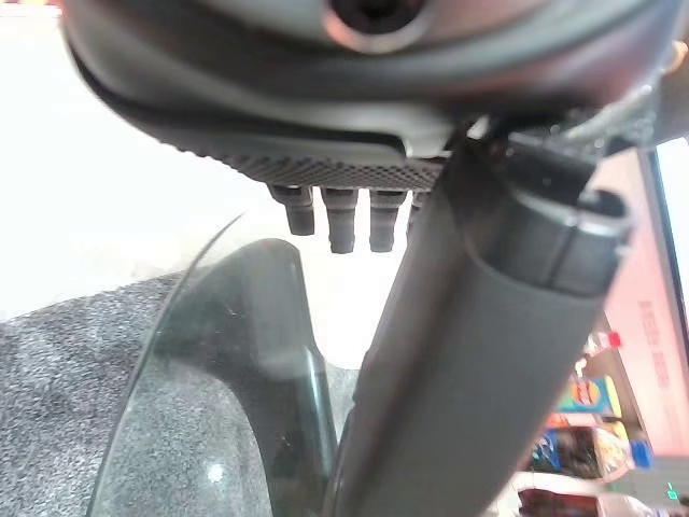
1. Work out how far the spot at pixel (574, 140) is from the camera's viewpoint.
5.0 cm
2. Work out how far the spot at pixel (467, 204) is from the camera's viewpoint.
5.2 cm
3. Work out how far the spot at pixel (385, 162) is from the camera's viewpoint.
6.9 cm
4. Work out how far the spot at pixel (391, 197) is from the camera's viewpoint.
10.0 cm
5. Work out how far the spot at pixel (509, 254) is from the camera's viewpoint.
4.6 cm
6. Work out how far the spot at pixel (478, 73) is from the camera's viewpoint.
4.9 cm
